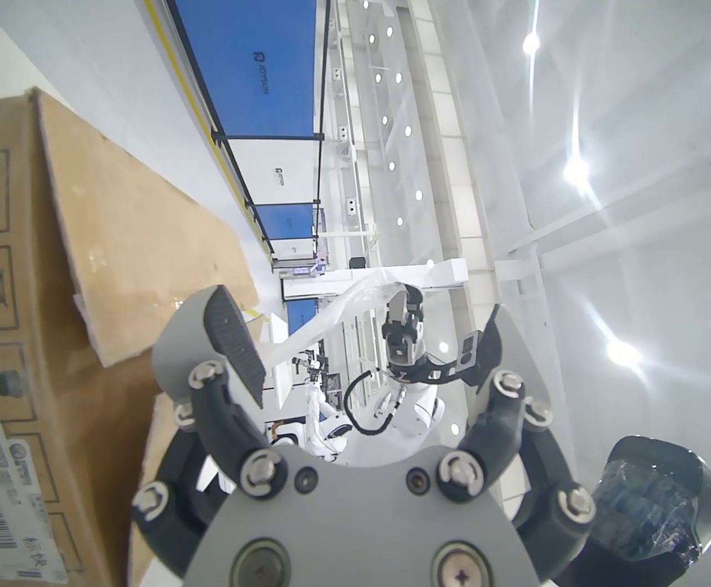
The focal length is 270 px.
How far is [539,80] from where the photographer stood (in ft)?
13.596

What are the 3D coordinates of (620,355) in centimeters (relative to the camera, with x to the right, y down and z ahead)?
(380.1, 93.4, 371.4)

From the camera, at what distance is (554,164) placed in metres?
4.223

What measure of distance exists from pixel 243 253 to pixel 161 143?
191.4 centimetres

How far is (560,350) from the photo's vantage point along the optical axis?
179.51 inches

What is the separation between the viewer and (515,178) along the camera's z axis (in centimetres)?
489.9

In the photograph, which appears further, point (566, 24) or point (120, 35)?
point (566, 24)

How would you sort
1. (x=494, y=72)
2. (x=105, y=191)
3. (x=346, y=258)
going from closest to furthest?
(x=105, y=191) → (x=494, y=72) → (x=346, y=258)

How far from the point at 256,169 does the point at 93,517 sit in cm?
367.4

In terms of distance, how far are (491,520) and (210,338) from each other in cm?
8.8

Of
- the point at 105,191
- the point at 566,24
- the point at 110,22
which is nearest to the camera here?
the point at 105,191

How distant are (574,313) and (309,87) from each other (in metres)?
4.970

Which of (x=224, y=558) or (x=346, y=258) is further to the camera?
(x=346, y=258)

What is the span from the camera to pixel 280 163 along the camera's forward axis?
10.260ft

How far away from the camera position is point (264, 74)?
2.080 m

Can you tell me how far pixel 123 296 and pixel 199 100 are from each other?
9.903 feet

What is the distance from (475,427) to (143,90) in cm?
223.4

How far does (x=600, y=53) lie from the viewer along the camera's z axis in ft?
10.694

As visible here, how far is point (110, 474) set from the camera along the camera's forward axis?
0.114 m

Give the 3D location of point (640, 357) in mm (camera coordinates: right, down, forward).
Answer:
(3909, 921, 3472)

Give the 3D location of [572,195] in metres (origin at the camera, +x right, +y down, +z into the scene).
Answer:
(3.299, -1.546, 4.053)

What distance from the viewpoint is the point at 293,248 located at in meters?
5.333

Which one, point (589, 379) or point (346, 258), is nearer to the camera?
point (589, 379)
